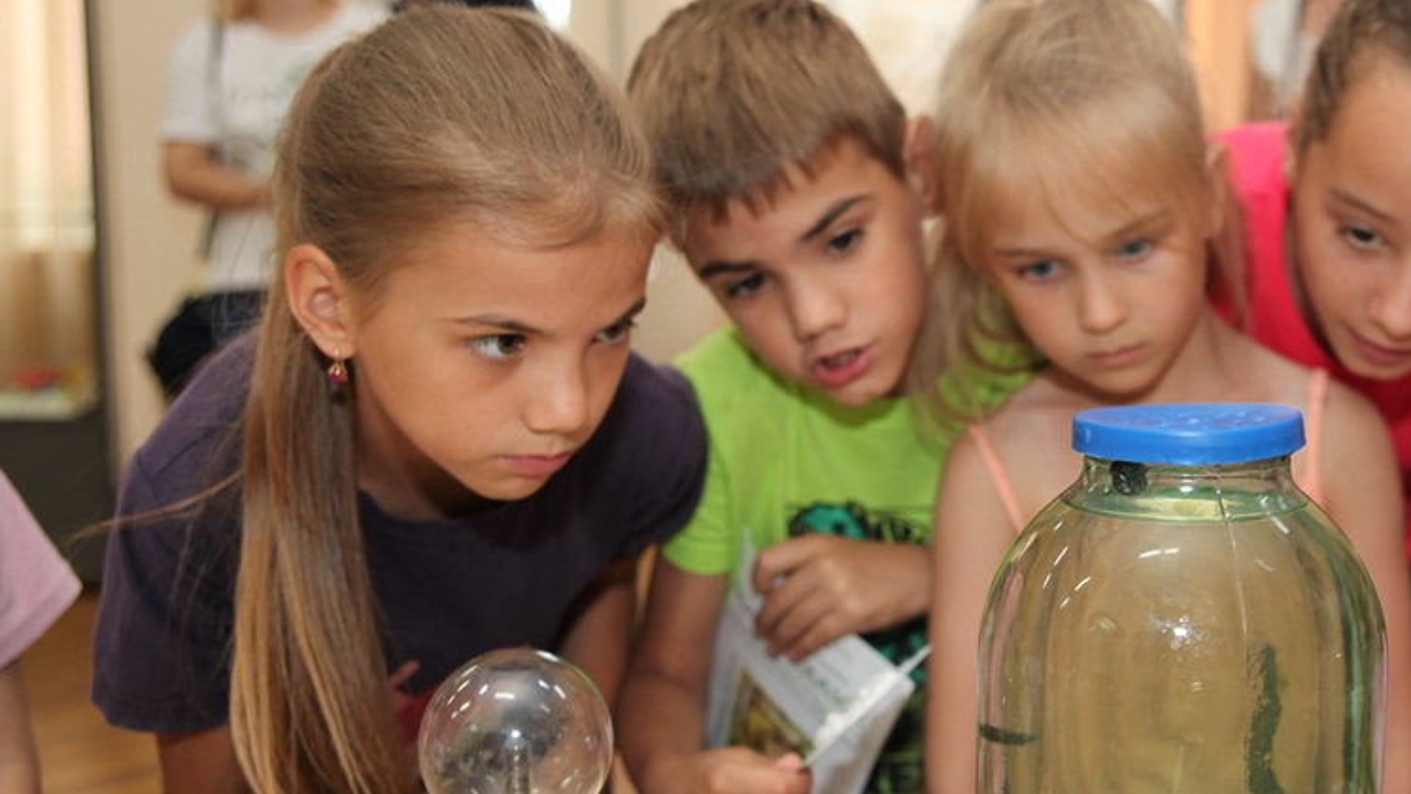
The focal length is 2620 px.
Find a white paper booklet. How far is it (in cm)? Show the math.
Position in the image: (803, 704)
Edges: (722, 607), (866, 781)
Apparent size = sqrt((866 - 722)**2 + (781 - 607)**2) = 226 px
Physical size ~ 12.9 cm
Depth = focal length * physical size / apparent size = 2620 * 12.9 / 226 = 149.5 cm
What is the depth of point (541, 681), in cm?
110.1
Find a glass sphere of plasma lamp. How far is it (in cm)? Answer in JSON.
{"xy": [516, 745], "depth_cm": 109.1}
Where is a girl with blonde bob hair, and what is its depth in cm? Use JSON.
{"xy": [1104, 326], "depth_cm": 143.7}
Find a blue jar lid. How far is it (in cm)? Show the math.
Position in the image: (1189, 433)
Edges: (1071, 435), (1306, 433)
Apparent size = sqrt((1306 - 1071)**2 + (435 - 433)**2) = 235 px
Physical size ~ 8.7 cm
Depth = focal length * physical size / apparent size = 2620 * 8.7 / 235 = 97.0 cm
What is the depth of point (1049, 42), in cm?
148.7
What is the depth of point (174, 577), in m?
1.422
